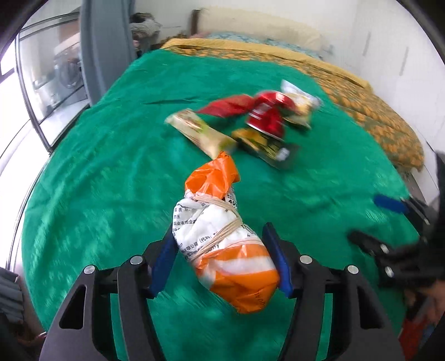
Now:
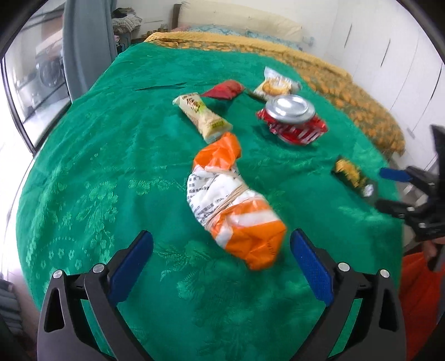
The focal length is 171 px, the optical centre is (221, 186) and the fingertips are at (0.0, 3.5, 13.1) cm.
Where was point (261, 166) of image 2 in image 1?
[269, 204]
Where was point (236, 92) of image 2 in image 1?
[246, 109]
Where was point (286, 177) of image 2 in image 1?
[297, 219]
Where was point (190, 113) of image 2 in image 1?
[189, 134]
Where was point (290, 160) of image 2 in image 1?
[304, 196]
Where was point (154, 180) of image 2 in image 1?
[150, 215]
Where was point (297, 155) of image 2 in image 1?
[312, 188]
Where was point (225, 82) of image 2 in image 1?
[234, 96]
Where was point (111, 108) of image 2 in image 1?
[118, 123]
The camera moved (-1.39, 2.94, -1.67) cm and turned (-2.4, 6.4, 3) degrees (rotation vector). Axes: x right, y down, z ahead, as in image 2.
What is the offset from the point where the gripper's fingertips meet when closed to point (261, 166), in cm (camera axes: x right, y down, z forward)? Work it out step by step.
Match in image 1: (269, 204)
Lens distortion: small
Without the rotation = (269, 204) rotated by (2.4, -6.4, -3) degrees = (249, 194)
Shift in y = 194 - 166 = 28 px
Pixels from centre = 194 - 186 = 8 px
Depth = (focal length * move down - pixels from centre * move ahead) / shift = (171 * 2.94 - 8 * (-1.67)) / 28 = (502.74 - (-13.36)) / 28 = 516.1 / 28 = 18.4 cm
Right of the camera = (x - centre x) * depth / focal length = (261 - 221) * 18.4 / 171 = 4.3 cm
Down from the camera = (y - centre y) * depth / focal length = (166 - 186) * 18.4 / 171 = -2.2 cm
From the fingertips = (right, down, depth) - fingertips = (4.3, -2.2, 18.4) - (0.0, 3.5, 13.1) = (4.3, -5.7, 5.3) cm
Would the fingertips close on that exact spot? no
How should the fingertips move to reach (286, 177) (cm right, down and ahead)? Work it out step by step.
Match in image 1: (297, 219)
Lens distortion: small
Without the rotation = (297, 219) rotated by (2.4, -6.4, -3) degrees = (276, 207)
Shift in y = 207 - 177 = 30 px
Pixels from centre = 207 - 186 = 21 px
Depth = (focal length * move down - pixels from centre * move ahead) / shift = (171 * 2.94 - 21 * (-1.67)) / 30 = (502.74 - (-35.07)) / 30 = 537.81 / 30 = 17.9 cm
Right of the camera ≈ 7.2 cm
Down from the camera ≈ -0.9 cm
From the fingertips = (right, down, depth) - fingertips = (7.2, -0.9, 17.9) - (0.0, 3.5, 13.1) = (7.2, -4.4, 4.8) cm
Would the fingertips close on that exact spot? no
